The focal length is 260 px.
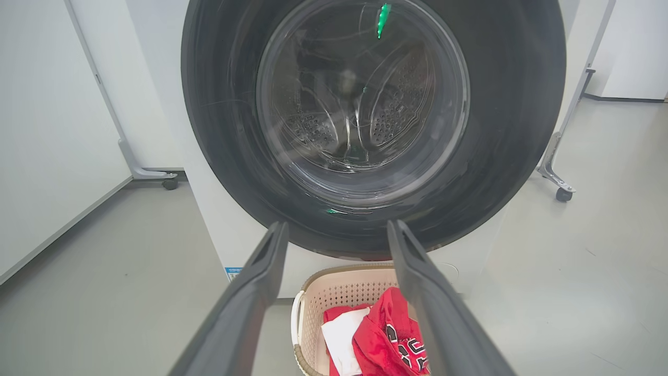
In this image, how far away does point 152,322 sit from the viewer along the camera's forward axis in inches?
19.27

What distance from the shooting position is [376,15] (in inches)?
13.58

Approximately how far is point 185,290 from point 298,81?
501mm

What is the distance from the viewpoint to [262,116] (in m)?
0.413

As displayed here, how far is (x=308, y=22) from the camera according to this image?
13.87 inches

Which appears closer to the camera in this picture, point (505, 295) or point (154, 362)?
point (154, 362)

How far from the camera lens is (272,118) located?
0.422 metres

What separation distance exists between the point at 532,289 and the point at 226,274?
83.7 centimetres

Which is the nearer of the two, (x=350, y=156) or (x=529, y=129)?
(x=529, y=129)

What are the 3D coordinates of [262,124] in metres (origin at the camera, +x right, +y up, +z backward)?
(-0.119, 0.124, -0.418)

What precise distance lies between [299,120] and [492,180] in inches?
12.61

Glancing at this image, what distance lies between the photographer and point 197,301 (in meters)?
0.541

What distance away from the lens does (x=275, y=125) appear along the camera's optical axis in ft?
1.407

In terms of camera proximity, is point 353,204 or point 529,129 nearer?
point 529,129

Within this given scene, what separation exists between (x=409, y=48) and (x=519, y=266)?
2.501 feet

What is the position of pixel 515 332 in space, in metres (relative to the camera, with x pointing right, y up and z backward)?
(0.435, -0.322, -0.598)

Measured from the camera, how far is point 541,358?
0.552m

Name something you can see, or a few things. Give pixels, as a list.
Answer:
- glass bowl (360, 98)
